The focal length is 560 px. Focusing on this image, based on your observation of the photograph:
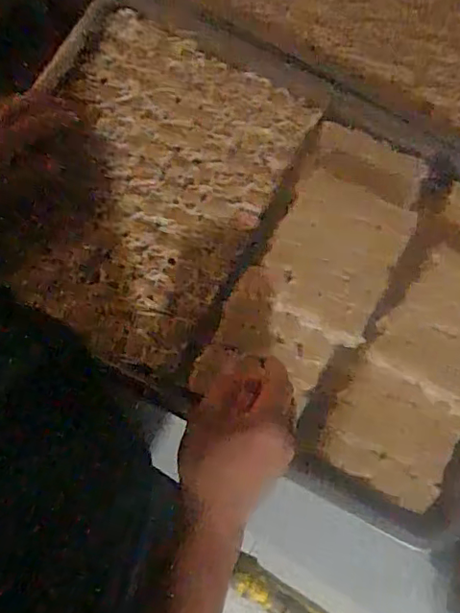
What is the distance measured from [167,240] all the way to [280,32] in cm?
29.5

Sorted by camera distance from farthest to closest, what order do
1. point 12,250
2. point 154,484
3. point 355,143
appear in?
point 355,143
point 12,250
point 154,484

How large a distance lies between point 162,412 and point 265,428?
0.451ft

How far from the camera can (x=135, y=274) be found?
58.8 cm

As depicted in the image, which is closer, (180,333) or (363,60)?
(180,333)

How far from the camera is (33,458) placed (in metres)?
0.489

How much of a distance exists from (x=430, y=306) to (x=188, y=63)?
387mm

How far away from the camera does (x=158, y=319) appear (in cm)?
57.8

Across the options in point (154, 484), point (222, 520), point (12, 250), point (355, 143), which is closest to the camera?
point (222, 520)

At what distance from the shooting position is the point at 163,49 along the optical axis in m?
0.658

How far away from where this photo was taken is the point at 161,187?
2.018ft

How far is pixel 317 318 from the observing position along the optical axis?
0.563m

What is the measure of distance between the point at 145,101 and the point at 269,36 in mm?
170

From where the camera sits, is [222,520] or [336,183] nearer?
[222,520]

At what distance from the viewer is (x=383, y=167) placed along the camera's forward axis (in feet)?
2.019

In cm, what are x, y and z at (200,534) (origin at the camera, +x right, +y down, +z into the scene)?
(-2.3, 17.3, 42.6)

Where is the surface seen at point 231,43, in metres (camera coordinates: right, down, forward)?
(0.002, -0.310, 0.655)

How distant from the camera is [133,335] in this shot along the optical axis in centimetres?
57.1

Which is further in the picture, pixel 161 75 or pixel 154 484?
pixel 161 75

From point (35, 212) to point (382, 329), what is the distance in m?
0.376

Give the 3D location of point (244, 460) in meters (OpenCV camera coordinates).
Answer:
(0.011, 0.118, 0.429)

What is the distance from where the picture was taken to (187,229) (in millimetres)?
604

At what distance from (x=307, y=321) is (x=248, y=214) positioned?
0.136 metres
